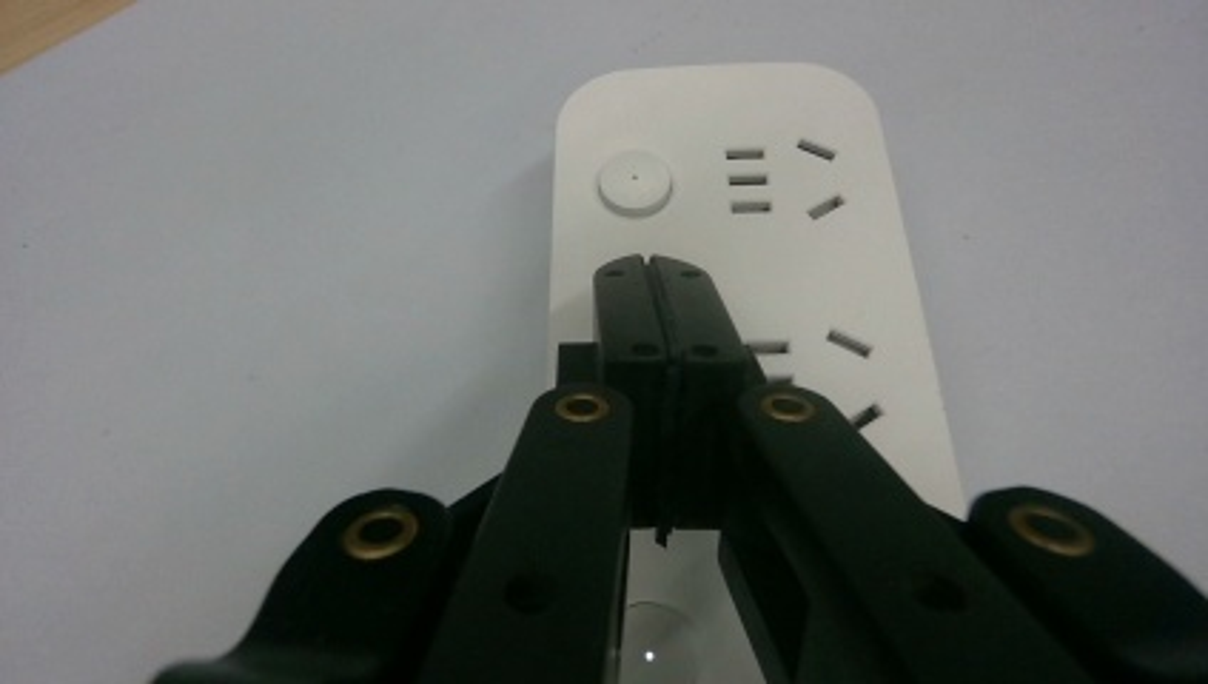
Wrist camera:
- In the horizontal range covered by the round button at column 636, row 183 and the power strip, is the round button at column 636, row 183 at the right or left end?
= left
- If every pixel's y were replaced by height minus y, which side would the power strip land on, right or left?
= right
